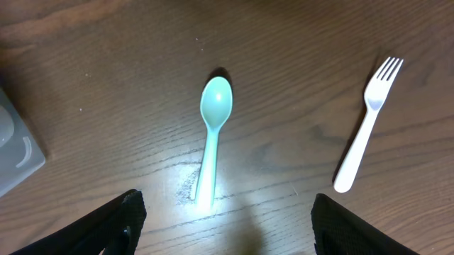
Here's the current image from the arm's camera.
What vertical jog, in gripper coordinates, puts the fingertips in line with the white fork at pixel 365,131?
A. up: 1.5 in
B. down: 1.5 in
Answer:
B.
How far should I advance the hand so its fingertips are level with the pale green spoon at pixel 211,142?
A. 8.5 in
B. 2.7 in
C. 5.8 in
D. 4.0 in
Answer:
C.
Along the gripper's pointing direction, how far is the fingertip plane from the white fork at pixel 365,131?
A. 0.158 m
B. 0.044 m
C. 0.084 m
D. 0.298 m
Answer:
A.
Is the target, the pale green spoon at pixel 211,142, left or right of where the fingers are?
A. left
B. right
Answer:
A.
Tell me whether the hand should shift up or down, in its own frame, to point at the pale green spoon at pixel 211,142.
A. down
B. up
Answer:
A.
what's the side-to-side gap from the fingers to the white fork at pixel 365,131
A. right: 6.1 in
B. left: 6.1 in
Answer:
A.
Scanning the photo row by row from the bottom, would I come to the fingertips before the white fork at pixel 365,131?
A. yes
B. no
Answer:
A.
